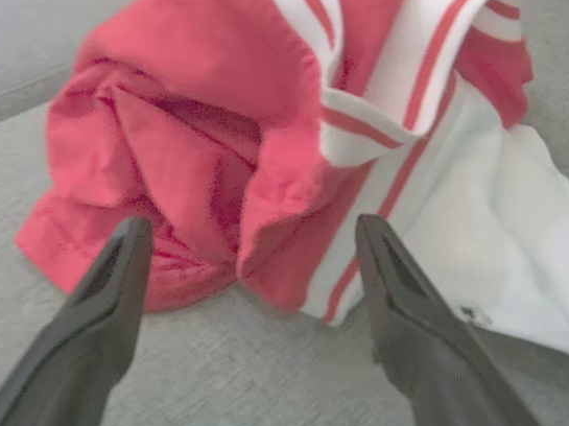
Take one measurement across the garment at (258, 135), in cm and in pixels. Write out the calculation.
Physical size ≈ 17.9 cm
Endpoints: (50, 109), (559, 174)
Size in pixels = √((559 − 50)² + (174 − 109)²) = 513 px
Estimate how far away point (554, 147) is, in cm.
20.8
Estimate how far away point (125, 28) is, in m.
0.15
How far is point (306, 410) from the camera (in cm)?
13.8
